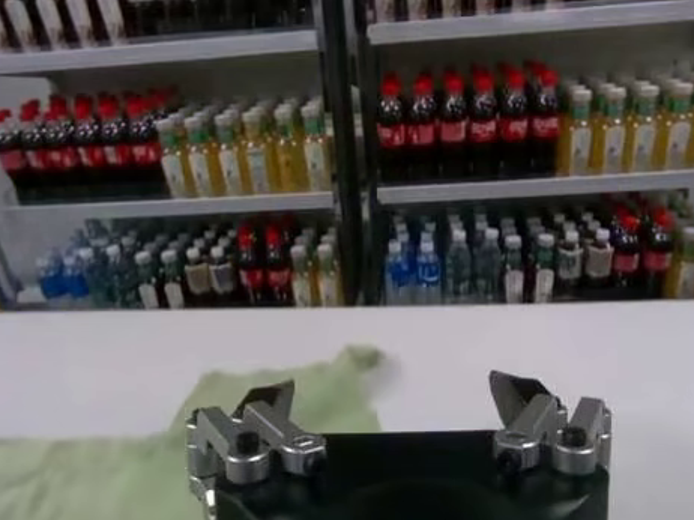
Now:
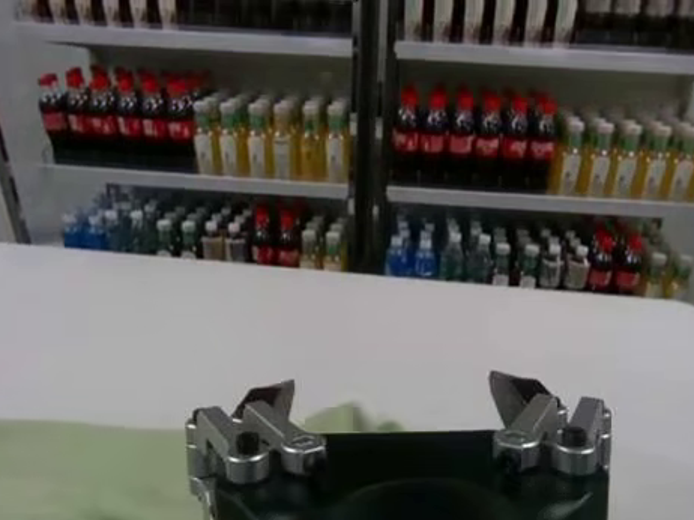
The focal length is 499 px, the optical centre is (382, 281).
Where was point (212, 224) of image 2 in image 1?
[194, 251]
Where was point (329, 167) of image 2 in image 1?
[310, 174]
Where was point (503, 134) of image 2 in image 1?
[500, 114]
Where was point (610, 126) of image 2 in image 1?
[621, 91]
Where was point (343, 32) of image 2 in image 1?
[306, 23]
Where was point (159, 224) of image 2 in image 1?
[138, 257]
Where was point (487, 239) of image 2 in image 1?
[495, 233]
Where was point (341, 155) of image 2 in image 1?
[322, 160]
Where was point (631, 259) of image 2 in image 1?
[660, 237]
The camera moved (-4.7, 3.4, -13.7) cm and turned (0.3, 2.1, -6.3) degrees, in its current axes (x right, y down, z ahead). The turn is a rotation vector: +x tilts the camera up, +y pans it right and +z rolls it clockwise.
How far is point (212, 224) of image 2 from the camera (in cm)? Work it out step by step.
Match in image 1: (194, 251)
Lens distortion: small
Corrected for the turn = (194, 251) rotated by (-0.3, -2.1, 6.3) degrees = (177, 231)
Shift in x = 177 - 212 = -35 px
Pixels from centre = 177 - 382 = -205 px
Depth = (focal length · move right - pixels from centre · move ahead) / shift = (499 · (-4.7) - (-205) · (-13.7)) / (-35) = (-2345.3 - 2808.5) / (-35) = -5153.8 / (-35) = 147.3 cm
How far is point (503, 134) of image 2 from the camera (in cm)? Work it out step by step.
Match in image 1: (500, 114)
Lens distortion: small
Corrected for the turn = (500, 114) rotated by (-0.3, -2.1, 6.3) degrees = (498, 131)
Shift in x = 498 - 503 = -5 px, too small to triangulate
Depth ≈ 130.6 cm
